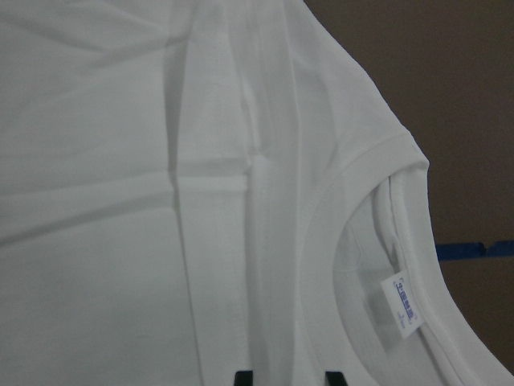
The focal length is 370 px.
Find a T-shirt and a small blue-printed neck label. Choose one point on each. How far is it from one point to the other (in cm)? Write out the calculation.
T-shirt: at (213, 181), depth ≈ 19.6 cm
Small blue-printed neck label: at (397, 285), depth ≈ 20.6 cm
Offset in the image plane ≈ 11.6 cm
Depth offset = 20.6 - 19.6 = 1.0 cm
Straight-line distance = sqrt(offset in the image plane^2 + depth offset^2) = sqrt(11.6^2 + 1.0^2) = 11.6 cm
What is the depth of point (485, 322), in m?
0.222
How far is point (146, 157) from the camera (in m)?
0.190
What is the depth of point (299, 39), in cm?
24.4
